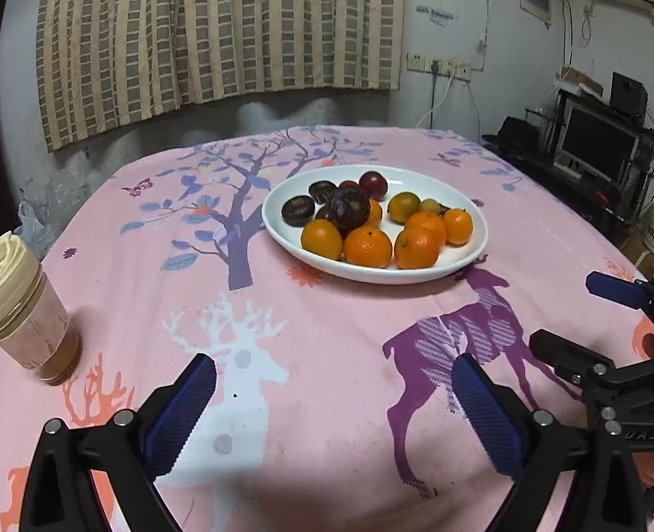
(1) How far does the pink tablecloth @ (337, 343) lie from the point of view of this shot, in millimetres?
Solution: I'd estimate 212 mm.
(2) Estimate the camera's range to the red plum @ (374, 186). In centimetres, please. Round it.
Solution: It's about 37 cm away.
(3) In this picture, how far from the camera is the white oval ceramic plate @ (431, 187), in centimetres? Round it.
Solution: 39 cm, roughly.
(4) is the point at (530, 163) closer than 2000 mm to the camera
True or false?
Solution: True
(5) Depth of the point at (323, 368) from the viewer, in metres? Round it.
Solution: Its depth is about 0.20 m.
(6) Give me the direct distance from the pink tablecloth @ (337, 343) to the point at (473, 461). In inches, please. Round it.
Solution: ~5 in
